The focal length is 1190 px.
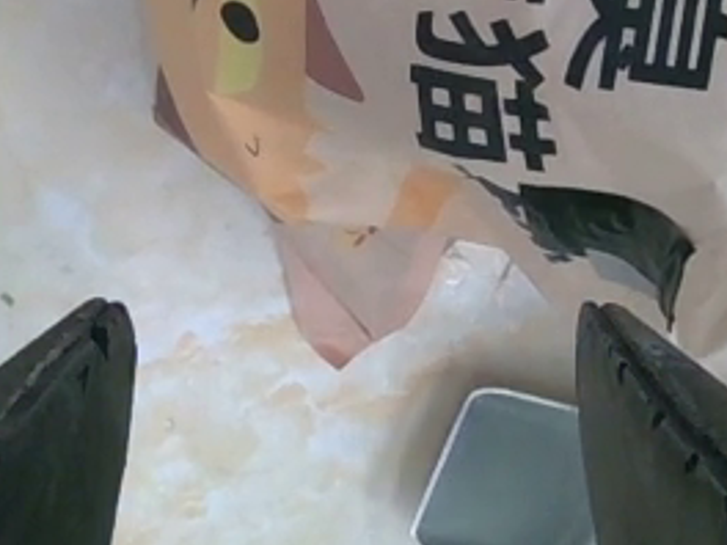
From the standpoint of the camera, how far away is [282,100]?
0.759 ft

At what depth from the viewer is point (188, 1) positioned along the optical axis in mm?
259

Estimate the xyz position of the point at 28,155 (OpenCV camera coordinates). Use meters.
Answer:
(-0.097, -0.034, 0.344)

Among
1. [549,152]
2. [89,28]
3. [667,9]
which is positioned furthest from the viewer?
[89,28]

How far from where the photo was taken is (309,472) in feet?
1.261

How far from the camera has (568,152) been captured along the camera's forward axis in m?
0.194

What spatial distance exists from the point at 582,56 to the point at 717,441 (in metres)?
0.092

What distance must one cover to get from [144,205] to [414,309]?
8.9 centimetres

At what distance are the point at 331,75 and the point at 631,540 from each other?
116 mm

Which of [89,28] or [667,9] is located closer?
[667,9]

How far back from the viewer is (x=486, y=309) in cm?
39.1

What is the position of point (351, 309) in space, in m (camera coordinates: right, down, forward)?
(-0.004, 0.011, 0.366)

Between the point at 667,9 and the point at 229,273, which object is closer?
the point at 667,9

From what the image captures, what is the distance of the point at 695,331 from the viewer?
27.9 centimetres

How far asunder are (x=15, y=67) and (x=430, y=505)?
0.191m

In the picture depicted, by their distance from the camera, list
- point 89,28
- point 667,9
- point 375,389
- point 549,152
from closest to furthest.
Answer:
point 667,9 < point 549,152 < point 89,28 < point 375,389

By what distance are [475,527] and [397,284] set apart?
9.5 centimetres

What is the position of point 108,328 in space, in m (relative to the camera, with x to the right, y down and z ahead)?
(-0.030, 0.006, 0.139)

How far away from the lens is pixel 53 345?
129 millimetres

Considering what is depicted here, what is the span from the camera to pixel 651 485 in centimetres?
11.5

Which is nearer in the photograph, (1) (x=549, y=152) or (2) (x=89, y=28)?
(1) (x=549, y=152)

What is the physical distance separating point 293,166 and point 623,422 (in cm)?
14.7

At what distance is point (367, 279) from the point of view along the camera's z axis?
0.358m
